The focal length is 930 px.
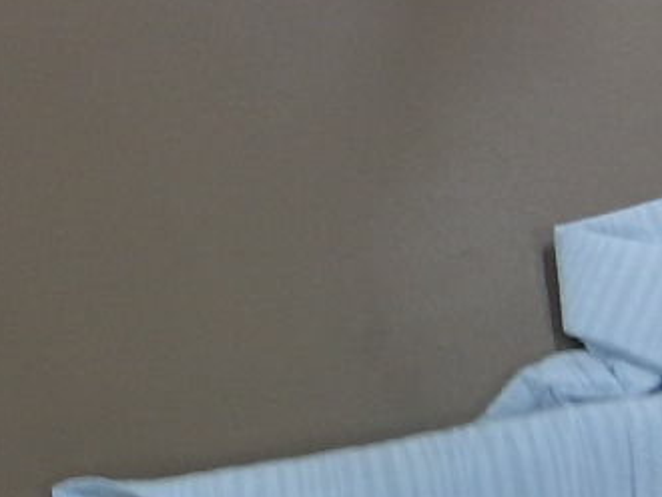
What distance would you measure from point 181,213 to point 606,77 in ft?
0.527

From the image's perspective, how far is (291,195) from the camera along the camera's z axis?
1.017ft

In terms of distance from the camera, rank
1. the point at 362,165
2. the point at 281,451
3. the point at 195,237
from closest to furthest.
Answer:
the point at 281,451, the point at 195,237, the point at 362,165

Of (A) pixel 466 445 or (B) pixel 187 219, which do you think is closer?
(A) pixel 466 445

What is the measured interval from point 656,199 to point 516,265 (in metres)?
0.056

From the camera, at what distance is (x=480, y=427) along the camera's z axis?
0.894ft

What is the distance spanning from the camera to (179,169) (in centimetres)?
31.1

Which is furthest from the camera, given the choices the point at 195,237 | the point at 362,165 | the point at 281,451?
the point at 362,165

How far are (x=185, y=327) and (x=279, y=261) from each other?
0.038 meters

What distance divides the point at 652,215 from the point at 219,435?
162mm

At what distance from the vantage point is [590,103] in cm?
34.2

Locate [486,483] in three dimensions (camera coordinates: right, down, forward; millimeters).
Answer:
(44, 67, 265)

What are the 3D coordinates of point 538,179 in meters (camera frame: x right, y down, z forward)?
(0.069, -0.023, 0.324)

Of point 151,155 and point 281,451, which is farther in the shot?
point 151,155

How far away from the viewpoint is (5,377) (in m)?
0.268

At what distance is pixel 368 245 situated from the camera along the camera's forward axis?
0.304 meters

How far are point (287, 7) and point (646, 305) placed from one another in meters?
0.164

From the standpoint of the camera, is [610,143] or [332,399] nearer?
[332,399]

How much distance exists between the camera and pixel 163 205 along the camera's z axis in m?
0.303

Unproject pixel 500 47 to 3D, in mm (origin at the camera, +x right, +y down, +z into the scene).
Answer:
(60, -72, 351)

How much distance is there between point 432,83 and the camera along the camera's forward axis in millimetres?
339

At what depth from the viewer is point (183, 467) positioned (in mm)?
260

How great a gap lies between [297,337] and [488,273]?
0.215 ft
